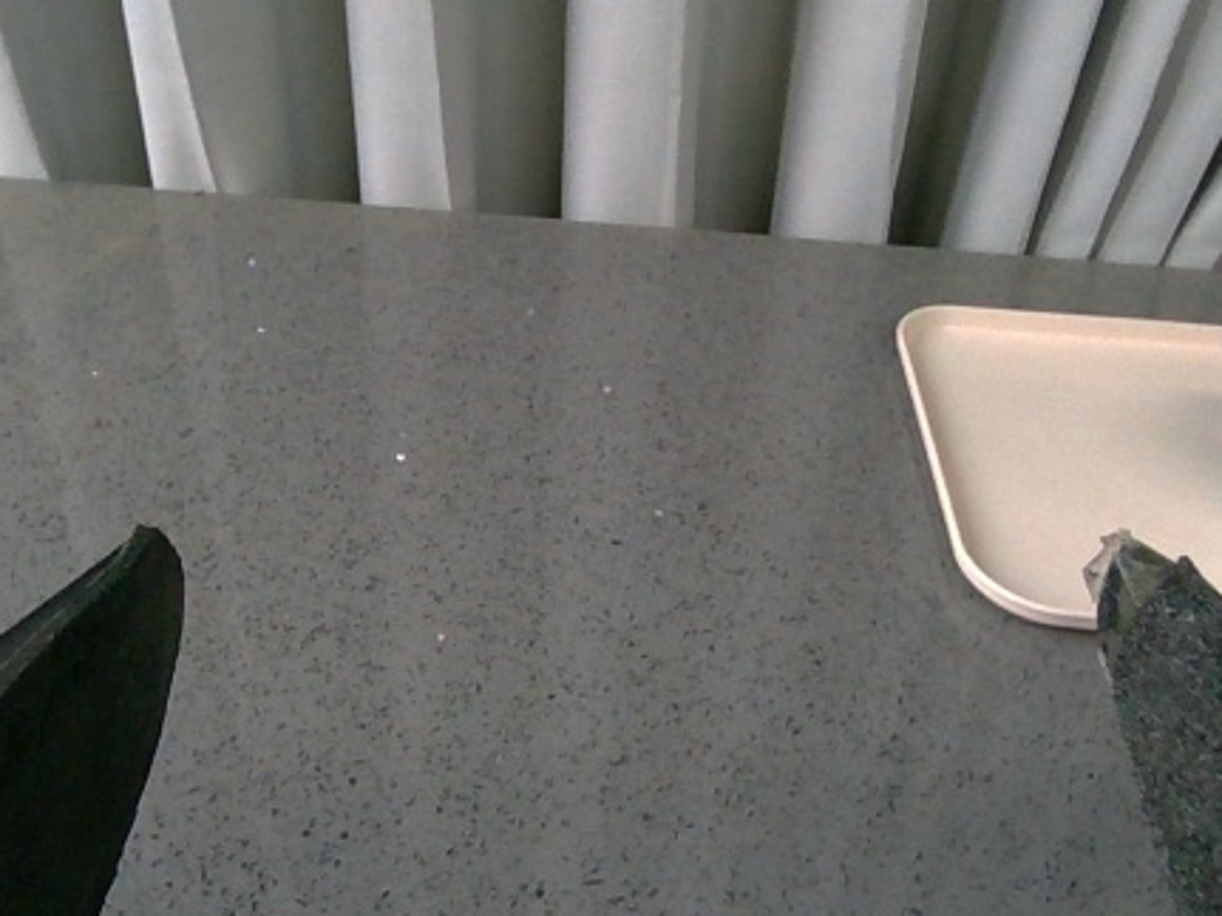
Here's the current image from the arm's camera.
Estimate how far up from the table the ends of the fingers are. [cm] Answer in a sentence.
I'd estimate 23.5 centimeters.
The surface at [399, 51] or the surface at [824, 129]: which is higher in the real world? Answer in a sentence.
It's the surface at [399, 51].
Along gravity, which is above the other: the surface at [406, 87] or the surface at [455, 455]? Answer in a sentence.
It's the surface at [406, 87].
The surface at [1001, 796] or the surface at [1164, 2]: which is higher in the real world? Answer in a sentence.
The surface at [1164, 2] is higher.
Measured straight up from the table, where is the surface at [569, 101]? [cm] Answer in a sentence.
It's 7.3 centimeters up.
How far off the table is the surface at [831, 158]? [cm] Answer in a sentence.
Its height is 5.0 centimeters.
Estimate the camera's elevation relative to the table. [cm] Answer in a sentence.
It's 30.6 centimeters up.
